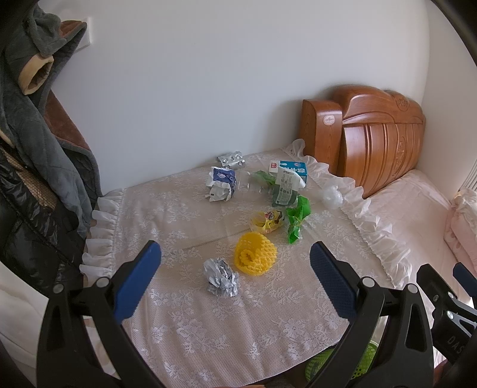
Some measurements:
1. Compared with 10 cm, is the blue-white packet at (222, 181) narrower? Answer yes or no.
yes
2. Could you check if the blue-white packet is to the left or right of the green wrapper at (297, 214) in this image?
left
